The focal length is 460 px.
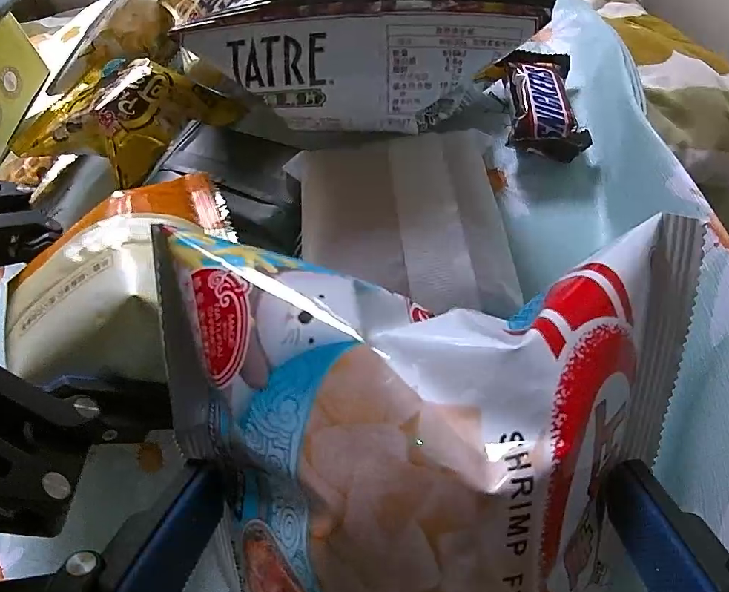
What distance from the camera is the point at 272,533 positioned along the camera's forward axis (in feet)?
0.28

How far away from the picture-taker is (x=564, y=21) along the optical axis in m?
0.23

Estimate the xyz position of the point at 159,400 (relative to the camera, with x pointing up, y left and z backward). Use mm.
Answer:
(-27, 57, -115)

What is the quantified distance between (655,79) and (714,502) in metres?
0.46

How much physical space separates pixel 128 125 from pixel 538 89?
193 millimetres

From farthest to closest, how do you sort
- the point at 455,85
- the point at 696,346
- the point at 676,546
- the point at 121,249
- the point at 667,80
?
the point at 667,80 → the point at 455,85 → the point at 121,249 → the point at 696,346 → the point at 676,546

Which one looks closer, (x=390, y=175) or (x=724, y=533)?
(x=724, y=533)

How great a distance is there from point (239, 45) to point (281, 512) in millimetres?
132

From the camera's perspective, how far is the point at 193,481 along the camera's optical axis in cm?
9.2

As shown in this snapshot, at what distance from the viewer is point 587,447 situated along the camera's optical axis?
71 millimetres

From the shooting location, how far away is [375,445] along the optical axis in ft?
0.23

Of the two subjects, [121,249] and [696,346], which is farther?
[121,249]

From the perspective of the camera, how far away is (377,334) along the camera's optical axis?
0.08 metres

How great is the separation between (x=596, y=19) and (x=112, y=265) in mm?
273

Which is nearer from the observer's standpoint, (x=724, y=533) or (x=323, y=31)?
(x=724, y=533)

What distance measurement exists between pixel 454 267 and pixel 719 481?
3.67 inches

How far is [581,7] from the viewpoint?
0.22m

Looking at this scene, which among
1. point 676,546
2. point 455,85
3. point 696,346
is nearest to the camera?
point 676,546

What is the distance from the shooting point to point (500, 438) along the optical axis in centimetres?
6.7

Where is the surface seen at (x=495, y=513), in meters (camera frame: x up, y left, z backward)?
(-0.035, -0.021, -0.065)

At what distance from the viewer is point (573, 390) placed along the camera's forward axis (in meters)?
0.07

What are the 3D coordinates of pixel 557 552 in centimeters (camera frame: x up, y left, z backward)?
(-4.8, -3.6, -7.1)

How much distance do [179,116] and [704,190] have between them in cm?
49.3
